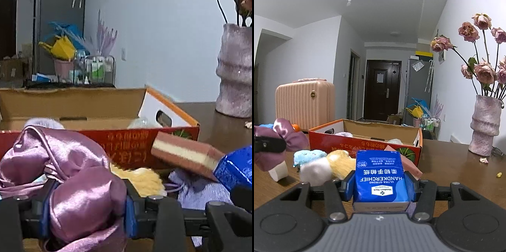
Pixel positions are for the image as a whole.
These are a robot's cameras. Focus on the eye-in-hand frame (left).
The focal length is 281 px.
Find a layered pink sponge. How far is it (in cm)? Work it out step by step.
Position in the image: (184, 154)
Opposite edges: (182, 168), (193, 140)
Apparent size = sqrt((193 - 182)^2 + (168 - 140)^2) = 30 px
Real size: about 3.5 cm
Depth = focal length * real size / apparent size = 281 * 3.5 / 30 = 32.8 cm
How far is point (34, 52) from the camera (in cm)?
311.0
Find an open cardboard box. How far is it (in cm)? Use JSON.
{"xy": [87, 105], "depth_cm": 59.7}
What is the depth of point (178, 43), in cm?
132.2
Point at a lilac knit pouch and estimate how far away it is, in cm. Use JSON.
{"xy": [200, 191], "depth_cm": 29.9}
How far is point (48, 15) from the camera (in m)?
2.926
